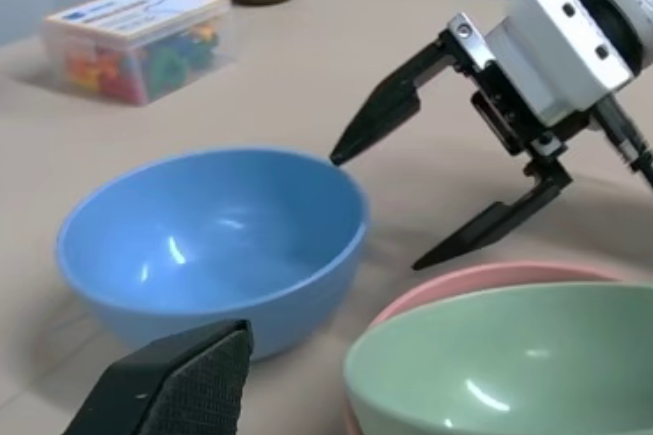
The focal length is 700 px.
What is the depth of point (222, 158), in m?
0.374
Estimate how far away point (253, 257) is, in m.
0.373
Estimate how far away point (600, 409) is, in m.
0.256
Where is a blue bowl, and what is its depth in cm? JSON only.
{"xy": [250, 234], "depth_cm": 38.0}
